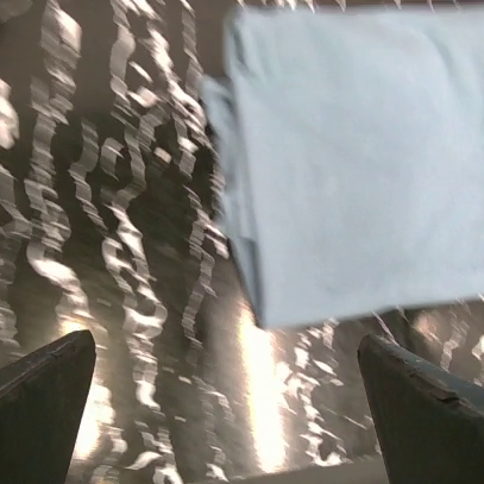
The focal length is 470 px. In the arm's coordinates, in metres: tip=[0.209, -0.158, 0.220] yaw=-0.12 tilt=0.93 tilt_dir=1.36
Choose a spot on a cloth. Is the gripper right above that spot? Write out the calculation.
Cloth: pixel (378, 131)
Where the gripper would land: (196, 331)
Error right in the image ≈ 0.135 m
Error up in the image ≈ 0.153 m
Image right, in the arm's axes = (cos(yaw), sin(yaw)) = (cos(-0.12), sin(-0.12)) = (0.993, -0.120)
Image up, in the arm's axes = (-sin(yaw), cos(yaw)) = (0.120, 0.993)
Move = error right × image right + error up × image up = 0.135 × (0.993, -0.120) + 0.153 × (0.120, 0.993) = (0.152, 0.136) m
New position = tip + move = (0.209, -0.158) + (0.152, 0.136) = (0.361, -0.022) m
Length of the move = √(0.152² + 0.136²) = 0.204 m
Lined up (within 0.02 m)? 0.204 ≥ 0.02, so no
